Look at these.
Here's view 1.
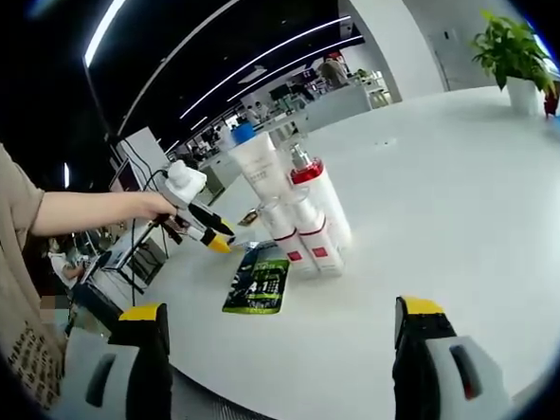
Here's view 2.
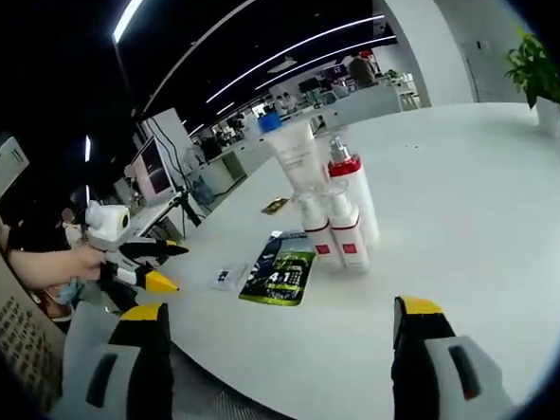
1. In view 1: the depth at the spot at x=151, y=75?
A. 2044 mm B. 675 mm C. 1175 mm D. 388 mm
A. 2044 mm
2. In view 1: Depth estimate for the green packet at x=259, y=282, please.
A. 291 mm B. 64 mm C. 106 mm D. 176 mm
A. 291 mm
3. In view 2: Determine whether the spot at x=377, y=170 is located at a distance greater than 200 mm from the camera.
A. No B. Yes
B. Yes
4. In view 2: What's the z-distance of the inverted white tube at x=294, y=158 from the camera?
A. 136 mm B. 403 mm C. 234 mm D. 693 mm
C. 234 mm
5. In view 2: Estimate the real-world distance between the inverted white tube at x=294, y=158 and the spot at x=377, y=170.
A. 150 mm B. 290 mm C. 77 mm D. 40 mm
B. 290 mm
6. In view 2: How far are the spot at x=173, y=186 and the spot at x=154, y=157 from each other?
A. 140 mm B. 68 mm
A. 140 mm
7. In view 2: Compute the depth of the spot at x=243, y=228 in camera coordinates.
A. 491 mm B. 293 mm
A. 491 mm
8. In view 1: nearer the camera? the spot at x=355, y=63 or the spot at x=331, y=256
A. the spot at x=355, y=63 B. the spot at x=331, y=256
B. the spot at x=331, y=256
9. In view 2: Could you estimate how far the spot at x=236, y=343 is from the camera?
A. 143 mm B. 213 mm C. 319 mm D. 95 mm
B. 213 mm
